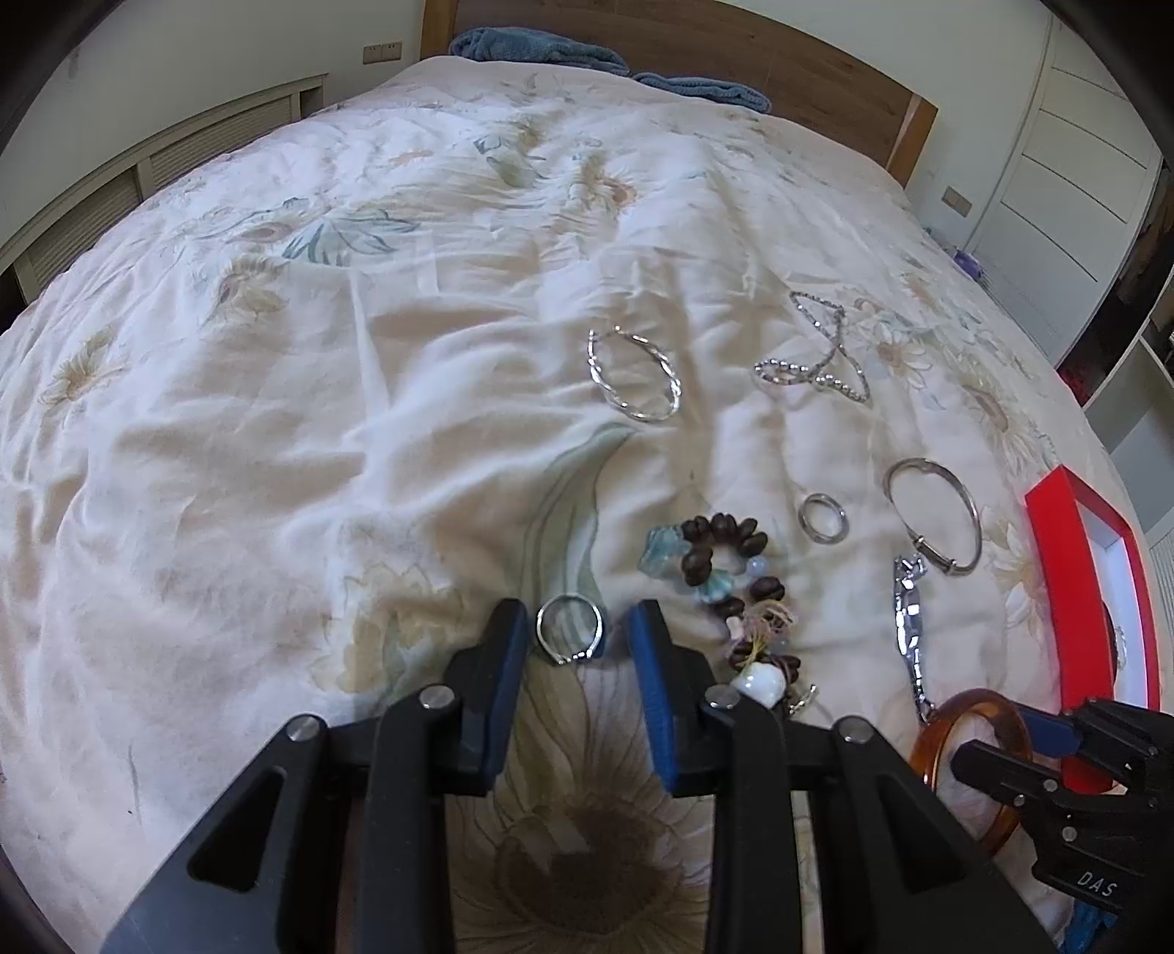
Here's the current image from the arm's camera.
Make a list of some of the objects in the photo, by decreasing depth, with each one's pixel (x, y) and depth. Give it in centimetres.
1. silver bead necklace: [774, 371]; 19.3 cm
2. silver ring: [950, 566]; 15.8 cm
3. brown bead bracelet: [702, 533]; 13.6 cm

